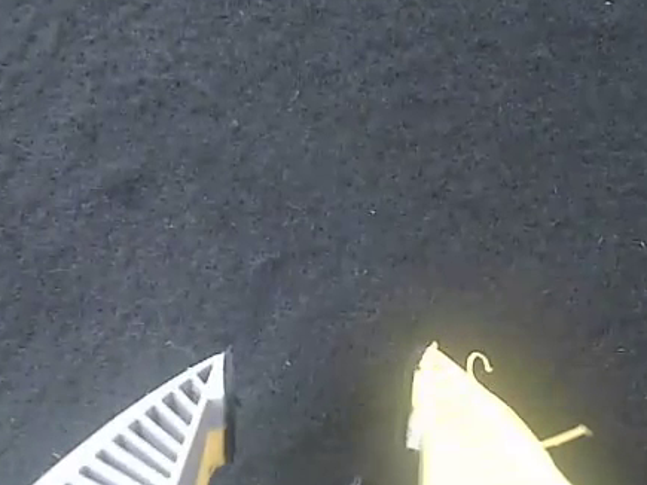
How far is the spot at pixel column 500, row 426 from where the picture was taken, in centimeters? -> 11.0 centimeters.
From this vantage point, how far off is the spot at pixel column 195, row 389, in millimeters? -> 122 millimeters.
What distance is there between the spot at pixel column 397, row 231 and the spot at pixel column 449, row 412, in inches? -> 3.0 inches.
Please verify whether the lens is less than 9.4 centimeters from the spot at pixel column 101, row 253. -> No.
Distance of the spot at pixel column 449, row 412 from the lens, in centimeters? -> 11.4 centimeters.
